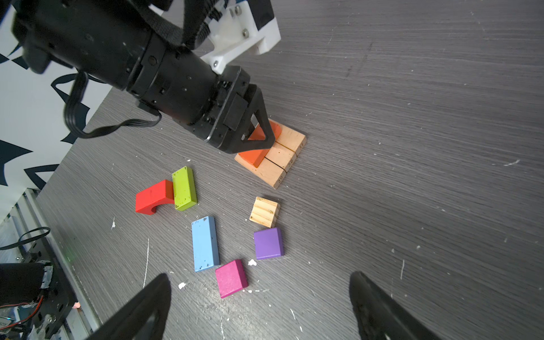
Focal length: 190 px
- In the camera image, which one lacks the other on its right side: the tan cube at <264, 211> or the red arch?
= the tan cube
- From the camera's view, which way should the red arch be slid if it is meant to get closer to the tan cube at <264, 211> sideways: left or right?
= right
